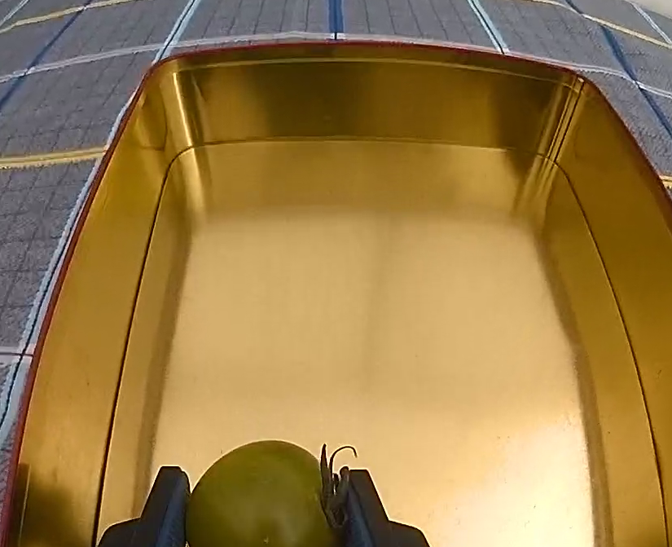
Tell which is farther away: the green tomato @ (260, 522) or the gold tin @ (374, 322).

gold tin

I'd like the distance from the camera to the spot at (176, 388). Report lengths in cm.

14.4

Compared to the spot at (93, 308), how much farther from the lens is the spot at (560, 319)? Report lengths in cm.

4.2

